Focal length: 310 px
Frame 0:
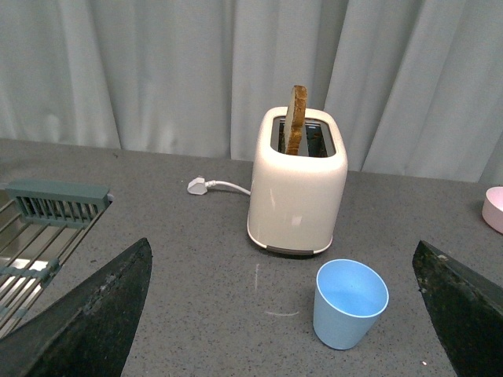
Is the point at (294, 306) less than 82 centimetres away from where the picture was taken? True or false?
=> true
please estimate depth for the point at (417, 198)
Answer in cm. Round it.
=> 65 centimetres from the camera.
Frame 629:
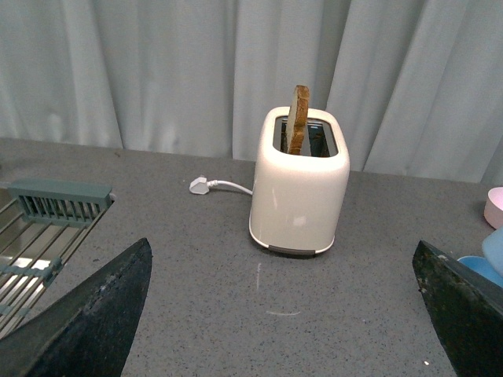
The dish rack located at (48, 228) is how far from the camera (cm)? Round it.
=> The depth is 58 centimetres.
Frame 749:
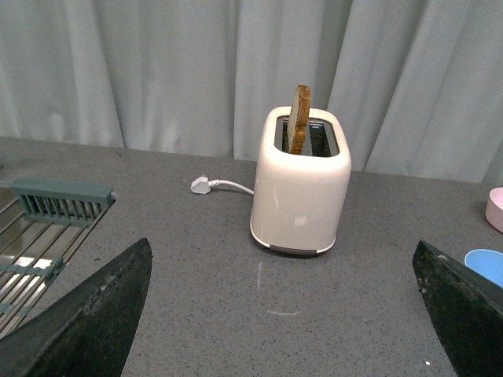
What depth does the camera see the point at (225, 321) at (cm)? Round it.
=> The camera is 39 centimetres from the point at (225, 321).
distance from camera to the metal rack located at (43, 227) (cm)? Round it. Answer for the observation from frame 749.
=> Its depth is about 58 centimetres.
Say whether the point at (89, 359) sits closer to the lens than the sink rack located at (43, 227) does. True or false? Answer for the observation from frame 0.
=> true
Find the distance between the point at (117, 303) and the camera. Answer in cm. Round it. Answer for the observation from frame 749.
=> About 8 centimetres.
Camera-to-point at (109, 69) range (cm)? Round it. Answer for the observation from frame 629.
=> Estimated at 66 centimetres.
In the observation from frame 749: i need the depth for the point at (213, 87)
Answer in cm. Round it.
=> Roughly 66 centimetres from the viewpoint.
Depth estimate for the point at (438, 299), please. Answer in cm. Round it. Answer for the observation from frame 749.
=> Close to 9 centimetres.
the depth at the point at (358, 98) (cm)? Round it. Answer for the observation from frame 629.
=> The depth is 62 centimetres.
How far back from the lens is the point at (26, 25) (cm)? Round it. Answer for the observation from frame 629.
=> Roughly 63 centimetres from the viewpoint.
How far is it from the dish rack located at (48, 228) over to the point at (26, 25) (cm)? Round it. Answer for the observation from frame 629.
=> 41 centimetres or so.
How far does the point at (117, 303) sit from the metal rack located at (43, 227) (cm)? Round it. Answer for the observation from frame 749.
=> The distance is about 62 centimetres.
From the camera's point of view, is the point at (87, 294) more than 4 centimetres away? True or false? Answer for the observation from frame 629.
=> true
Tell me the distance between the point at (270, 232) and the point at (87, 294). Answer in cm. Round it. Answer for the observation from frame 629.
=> It comes to 39 centimetres.
